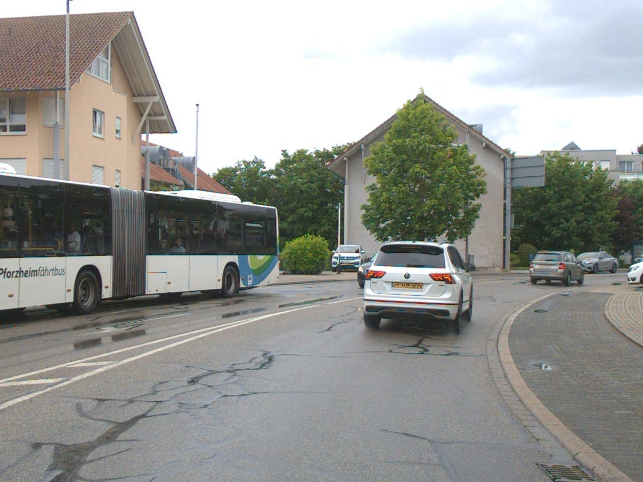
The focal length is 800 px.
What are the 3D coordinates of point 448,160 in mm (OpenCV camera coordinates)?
(7730, -4665, 49224)

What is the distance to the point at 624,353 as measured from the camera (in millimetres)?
12166

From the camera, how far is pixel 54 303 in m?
16.0

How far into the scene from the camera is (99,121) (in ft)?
135

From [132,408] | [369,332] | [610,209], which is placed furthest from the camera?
[610,209]

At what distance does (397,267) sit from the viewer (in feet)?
47.0

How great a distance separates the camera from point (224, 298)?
75.8 ft

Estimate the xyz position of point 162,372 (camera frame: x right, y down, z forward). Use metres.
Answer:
(-1.92, 1.52, 9.53)

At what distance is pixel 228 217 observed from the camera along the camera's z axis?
2481 cm

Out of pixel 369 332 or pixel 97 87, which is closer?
pixel 369 332

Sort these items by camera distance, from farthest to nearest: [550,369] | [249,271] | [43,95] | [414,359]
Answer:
1. [43,95]
2. [249,271]
3. [414,359]
4. [550,369]

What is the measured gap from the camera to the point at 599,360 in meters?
11.4

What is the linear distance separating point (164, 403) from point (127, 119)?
1593 inches

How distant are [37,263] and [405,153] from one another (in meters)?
35.9

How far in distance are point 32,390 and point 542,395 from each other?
17.8ft

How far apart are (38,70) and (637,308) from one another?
28855 millimetres

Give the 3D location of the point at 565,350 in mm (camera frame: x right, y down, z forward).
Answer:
(3785, 1631, 12650)

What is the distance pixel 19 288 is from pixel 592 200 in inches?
2237

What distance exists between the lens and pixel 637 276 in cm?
3171

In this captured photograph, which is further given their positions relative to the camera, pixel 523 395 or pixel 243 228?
pixel 243 228

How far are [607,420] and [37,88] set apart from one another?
3265 cm

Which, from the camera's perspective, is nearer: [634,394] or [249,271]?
[634,394]

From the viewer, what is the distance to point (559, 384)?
31.0ft
